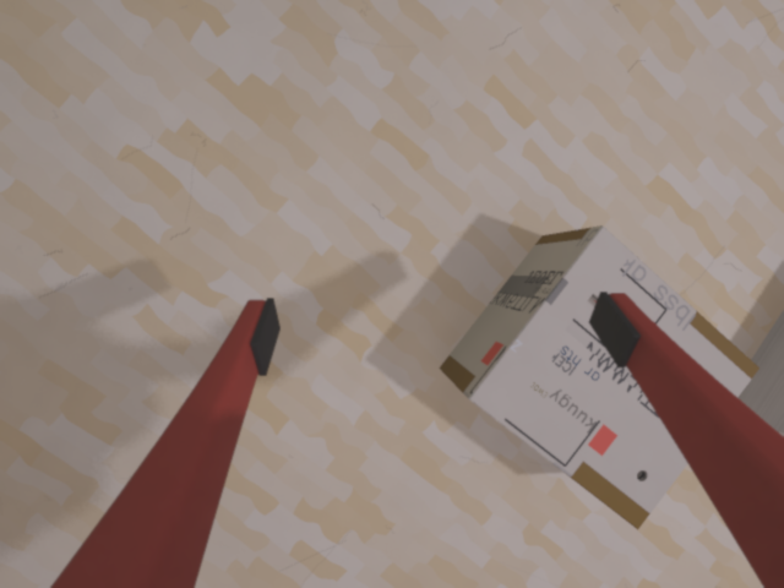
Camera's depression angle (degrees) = 82
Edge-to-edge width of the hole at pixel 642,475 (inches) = 0.2
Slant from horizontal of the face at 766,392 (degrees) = 90
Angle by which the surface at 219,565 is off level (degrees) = 0
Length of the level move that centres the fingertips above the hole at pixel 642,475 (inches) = 4.3
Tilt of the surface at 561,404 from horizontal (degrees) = 0
